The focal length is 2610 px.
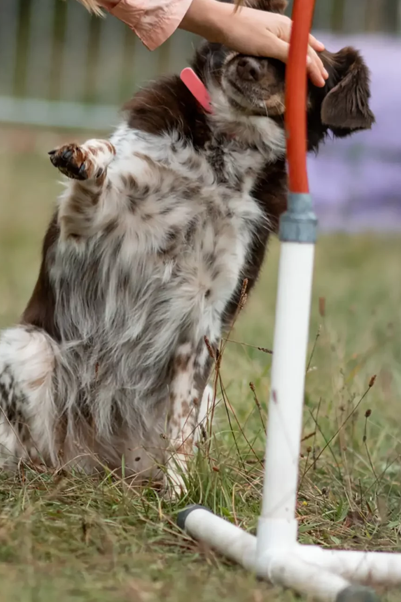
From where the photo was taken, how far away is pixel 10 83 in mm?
21644

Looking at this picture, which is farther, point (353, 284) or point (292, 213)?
point (353, 284)

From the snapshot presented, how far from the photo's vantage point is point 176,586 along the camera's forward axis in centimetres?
404

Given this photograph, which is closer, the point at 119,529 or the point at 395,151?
the point at 119,529

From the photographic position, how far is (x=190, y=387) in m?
6.79

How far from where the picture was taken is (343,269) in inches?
500

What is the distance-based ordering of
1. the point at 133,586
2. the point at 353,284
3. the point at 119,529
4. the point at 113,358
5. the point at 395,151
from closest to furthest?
the point at 133,586 < the point at 119,529 < the point at 113,358 < the point at 353,284 < the point at 395,151

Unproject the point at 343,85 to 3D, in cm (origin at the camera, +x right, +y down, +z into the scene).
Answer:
(37, -56, 678)

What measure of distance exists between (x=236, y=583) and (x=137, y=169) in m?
2.66

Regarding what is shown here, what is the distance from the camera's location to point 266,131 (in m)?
7.02

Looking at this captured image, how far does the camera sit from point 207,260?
6764 millimetres

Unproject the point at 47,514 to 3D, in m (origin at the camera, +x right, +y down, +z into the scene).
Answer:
(-0.29, 0.40, 4.99)

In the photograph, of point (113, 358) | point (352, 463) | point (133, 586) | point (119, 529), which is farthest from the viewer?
point (113, 358)

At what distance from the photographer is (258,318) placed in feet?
34.1

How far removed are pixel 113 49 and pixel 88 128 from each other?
1465 mm

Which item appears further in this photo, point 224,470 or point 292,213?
point 224,470

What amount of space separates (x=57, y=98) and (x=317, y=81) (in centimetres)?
1680

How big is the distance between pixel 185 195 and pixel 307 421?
26.9 inches

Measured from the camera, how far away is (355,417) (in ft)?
20.2

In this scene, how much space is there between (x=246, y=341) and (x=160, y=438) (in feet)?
8.78

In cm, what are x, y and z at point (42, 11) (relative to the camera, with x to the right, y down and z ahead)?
(-134, -245, 2206)

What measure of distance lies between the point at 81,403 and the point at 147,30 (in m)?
1.62

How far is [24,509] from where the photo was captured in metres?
4.94
